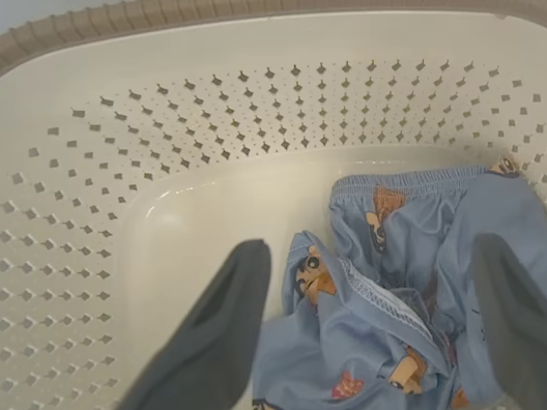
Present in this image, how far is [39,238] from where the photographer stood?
0.873 feet

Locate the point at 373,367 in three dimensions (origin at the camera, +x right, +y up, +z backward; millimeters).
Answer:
(48, -78, -244)

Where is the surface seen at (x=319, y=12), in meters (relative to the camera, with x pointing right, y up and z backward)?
(0.018, 0.077, -0.198)

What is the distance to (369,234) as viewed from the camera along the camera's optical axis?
0.28 meters

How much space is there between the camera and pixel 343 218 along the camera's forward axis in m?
0.28

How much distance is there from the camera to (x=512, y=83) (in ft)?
0.69

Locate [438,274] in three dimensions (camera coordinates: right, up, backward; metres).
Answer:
(0.085, -0.037, -0.253)

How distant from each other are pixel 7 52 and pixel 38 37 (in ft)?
0.04

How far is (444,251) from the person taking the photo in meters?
0.25

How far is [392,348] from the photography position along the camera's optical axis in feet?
0.80

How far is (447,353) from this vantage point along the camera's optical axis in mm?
247

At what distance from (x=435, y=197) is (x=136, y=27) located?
0.533 ft

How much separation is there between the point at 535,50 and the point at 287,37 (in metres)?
0.10

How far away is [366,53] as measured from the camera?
8.70 inches

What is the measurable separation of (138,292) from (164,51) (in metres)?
0.15

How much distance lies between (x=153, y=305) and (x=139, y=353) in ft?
0.09

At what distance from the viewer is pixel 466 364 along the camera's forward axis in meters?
0.24

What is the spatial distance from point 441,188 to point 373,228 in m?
0.04
